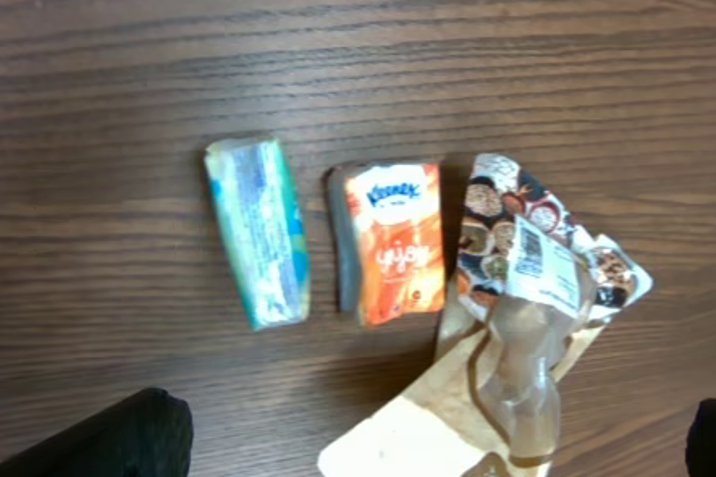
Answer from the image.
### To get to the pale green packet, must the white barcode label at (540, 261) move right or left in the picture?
Left

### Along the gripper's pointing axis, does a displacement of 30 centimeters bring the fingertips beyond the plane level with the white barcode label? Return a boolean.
True

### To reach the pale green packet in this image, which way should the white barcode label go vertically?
Up

